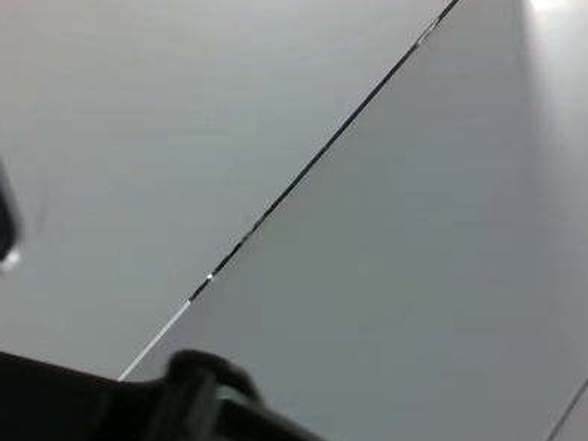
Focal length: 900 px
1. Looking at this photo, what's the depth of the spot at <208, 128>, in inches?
Its depth is about 34.6 inches.
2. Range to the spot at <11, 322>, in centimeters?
I'd say 80.1 centimeters.
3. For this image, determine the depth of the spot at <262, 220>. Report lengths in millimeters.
914 millimeters, roughly.
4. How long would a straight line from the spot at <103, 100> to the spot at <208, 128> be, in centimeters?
11.0 centimeters or so.
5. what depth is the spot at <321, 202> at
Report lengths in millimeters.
Somewhere near 875 millimeters.
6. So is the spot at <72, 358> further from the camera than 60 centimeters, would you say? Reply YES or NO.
YES.
